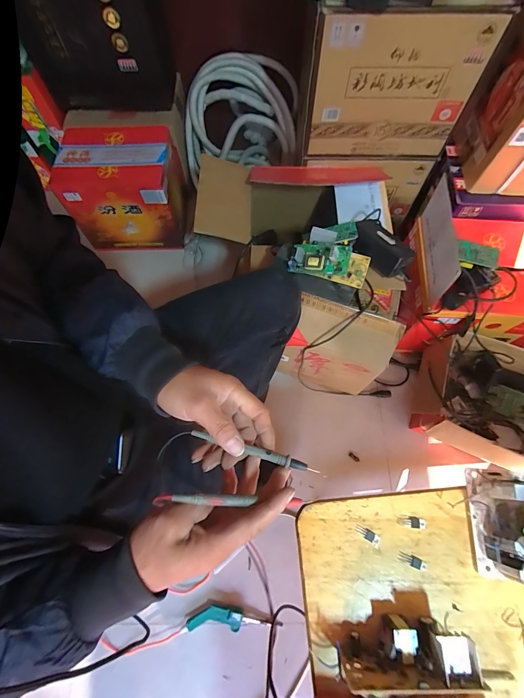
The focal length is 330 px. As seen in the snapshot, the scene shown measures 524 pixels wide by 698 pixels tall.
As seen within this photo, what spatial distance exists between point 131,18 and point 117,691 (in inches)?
63.26

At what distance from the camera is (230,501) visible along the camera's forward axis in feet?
1.024

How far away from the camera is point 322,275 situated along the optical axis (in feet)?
2.287

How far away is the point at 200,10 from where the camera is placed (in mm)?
904

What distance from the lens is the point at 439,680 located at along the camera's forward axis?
0.924 feet

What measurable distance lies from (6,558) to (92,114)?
3.985ft

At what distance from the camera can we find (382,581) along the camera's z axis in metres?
0.353

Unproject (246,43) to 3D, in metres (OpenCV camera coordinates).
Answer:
(-0.046, -0.917, 0.977)

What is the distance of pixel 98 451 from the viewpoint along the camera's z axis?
0.345 m

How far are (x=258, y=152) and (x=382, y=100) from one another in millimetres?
594

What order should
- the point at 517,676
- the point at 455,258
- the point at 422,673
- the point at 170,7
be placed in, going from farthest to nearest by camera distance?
the point at 170,7
the point at 455,258
the point at 517,676
the point at 422,673

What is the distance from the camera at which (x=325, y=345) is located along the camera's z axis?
72.2 centimetres

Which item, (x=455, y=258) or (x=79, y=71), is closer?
(x=455, y=258)

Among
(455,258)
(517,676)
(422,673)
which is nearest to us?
(422,673)

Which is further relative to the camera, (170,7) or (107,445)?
(170,7)

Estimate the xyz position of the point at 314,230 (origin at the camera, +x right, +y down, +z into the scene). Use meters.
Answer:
(0.111, -0.251, 0.691)

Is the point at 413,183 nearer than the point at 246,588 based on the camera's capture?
No

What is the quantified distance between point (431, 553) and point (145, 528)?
308 mm

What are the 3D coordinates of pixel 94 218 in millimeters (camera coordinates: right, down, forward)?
(-528, -413, 1029)

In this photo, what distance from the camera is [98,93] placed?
96.0 centimetres

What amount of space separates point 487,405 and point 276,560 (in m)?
0.696

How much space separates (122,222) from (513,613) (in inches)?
47.65

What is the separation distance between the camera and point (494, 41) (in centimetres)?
66.9
